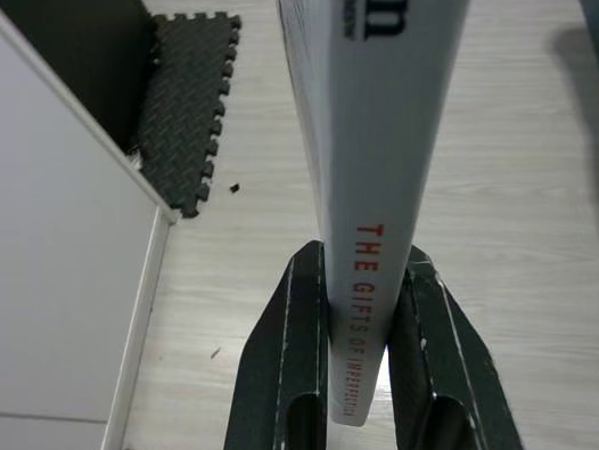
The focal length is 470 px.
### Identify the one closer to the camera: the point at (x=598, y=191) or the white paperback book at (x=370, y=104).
The white paperback book at (x=370, y=104)

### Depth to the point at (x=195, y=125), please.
Roughly 40.2 inches

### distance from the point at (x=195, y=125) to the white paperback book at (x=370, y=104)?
Roughly 40.0 inches

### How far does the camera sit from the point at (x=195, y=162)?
Roughly 38.6 inches

